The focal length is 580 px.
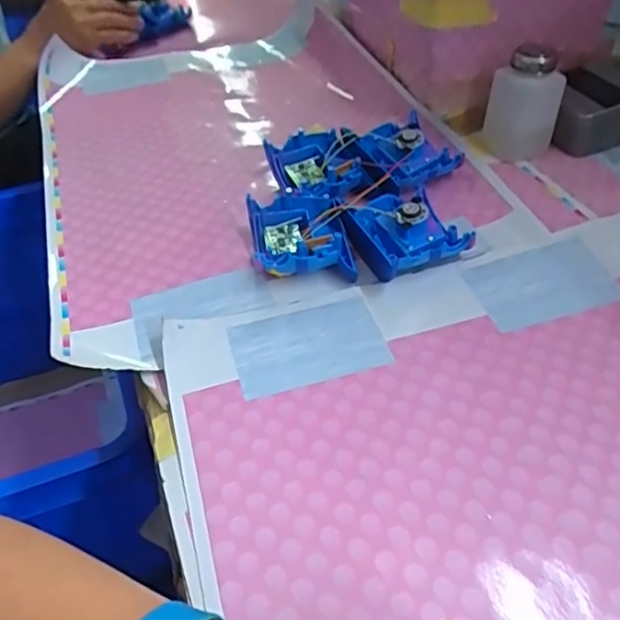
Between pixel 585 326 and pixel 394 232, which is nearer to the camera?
pixel 585 326

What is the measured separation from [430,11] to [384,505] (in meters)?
0.45

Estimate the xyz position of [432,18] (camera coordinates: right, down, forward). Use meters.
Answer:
(0.115, -0.273, 0.543)

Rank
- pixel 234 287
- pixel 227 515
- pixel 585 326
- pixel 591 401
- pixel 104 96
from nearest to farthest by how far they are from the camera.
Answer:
pixel 227 515, pixel 591 401, pixel 585 326, pixel 234 287, pixel 104 96

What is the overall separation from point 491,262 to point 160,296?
0.27 metres

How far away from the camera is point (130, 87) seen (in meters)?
0.73

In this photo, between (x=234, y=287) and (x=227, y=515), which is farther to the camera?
(x=234, y=287)

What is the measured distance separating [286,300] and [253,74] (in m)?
0.43

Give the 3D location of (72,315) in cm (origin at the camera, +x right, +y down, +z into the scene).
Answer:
(-18.9, 0.5, 46.1)

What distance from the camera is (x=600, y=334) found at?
0.42m

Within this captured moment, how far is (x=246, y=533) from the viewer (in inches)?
12.89

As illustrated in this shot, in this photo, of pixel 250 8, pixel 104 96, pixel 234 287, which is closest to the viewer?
pixel 234 287

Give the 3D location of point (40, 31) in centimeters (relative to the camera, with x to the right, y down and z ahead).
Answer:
(-35.7, -36.8, 76.7)

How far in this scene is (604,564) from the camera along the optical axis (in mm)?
309

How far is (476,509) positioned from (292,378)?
0.14m

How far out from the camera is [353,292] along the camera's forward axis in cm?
46.1

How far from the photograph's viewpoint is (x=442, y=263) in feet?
1.57

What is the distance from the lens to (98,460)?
49.7 cm

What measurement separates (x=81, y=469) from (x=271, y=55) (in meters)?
0.59

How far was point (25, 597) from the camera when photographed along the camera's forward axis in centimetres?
22.6

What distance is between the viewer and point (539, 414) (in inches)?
14.78

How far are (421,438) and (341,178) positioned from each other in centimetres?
25.5

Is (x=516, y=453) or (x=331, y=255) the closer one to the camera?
(x=516, y=453)
